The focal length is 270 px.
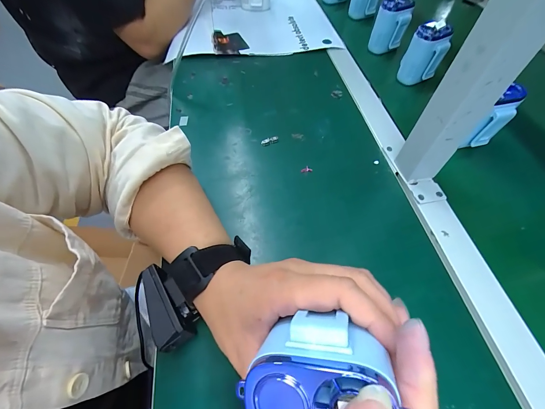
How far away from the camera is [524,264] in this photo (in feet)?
1.94

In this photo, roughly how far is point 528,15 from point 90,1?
66.2 centimetres

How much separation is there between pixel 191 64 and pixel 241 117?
0.18 meters

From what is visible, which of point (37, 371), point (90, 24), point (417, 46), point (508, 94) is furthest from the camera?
point (90, 24)

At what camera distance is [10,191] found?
196mm

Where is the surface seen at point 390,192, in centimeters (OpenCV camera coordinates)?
(15.1, -1.6, 34.6)

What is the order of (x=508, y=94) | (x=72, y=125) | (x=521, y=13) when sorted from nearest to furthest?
(x=521, y=13) < (x=72, y=125) < (x=508, y=94)

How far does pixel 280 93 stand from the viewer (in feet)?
1.48

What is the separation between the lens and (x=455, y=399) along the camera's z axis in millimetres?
226

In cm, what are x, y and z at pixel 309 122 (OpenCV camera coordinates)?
(5.6, -12.7, 41.5)

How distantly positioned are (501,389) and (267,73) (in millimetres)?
511

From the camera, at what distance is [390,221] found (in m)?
0.32

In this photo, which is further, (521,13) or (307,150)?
(307,150)

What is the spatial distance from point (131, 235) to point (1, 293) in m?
0.13

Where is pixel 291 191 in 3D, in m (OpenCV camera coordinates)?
(0.024, -0.017, 0.338)

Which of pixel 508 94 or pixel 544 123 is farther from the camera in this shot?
pixel 544 123

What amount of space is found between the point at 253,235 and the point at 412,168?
0.689 ft

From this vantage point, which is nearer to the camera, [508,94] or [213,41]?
[508,94]

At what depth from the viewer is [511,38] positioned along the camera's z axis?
204 mm

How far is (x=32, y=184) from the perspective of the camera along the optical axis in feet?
0.69

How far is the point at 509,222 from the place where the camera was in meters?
0.60

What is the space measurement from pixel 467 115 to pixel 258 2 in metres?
0.54

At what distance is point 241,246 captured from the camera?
0.761 ft
